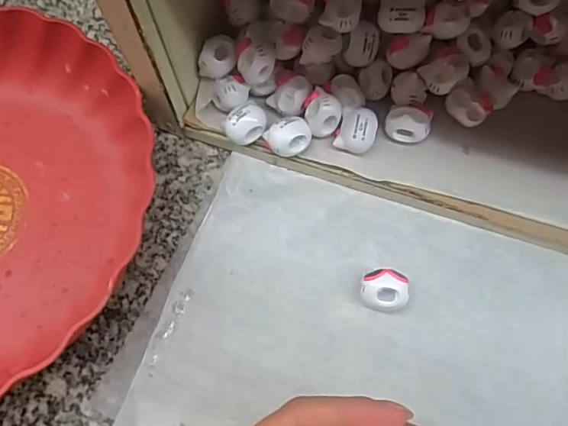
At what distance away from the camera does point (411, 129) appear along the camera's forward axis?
0.923 feet

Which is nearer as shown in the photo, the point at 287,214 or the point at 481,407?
the point at 481,407

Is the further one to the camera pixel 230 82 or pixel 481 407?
pixel 230 82

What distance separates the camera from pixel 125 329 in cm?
27.8

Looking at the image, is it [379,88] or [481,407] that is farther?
[379,88]

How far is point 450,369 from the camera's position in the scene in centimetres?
26.0

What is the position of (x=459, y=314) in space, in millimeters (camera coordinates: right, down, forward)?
(96, 55, 270)

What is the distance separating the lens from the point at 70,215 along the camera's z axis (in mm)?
305

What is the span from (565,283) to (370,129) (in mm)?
137

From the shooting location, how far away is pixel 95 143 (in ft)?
1.048

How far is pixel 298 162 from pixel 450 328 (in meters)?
0.128

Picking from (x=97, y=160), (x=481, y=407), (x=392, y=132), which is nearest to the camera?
(x=481, y=407)

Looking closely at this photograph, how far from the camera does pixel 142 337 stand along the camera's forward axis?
0.275 metres

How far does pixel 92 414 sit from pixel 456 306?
204mm

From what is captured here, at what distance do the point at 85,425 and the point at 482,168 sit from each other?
0.858 ft

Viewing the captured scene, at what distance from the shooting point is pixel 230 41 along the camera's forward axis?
283mm

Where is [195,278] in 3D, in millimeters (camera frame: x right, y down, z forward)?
(-50, 37, 279)

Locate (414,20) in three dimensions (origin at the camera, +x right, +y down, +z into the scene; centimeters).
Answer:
(7.3, -10.7, 27.5)

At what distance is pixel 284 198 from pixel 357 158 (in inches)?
1.95

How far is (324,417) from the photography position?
0.177m

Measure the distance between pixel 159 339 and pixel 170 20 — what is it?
167mm

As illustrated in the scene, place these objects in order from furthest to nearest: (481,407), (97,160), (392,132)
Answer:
(97,160)
(392,132)
(481,407)

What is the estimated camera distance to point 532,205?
27.7 centimetres
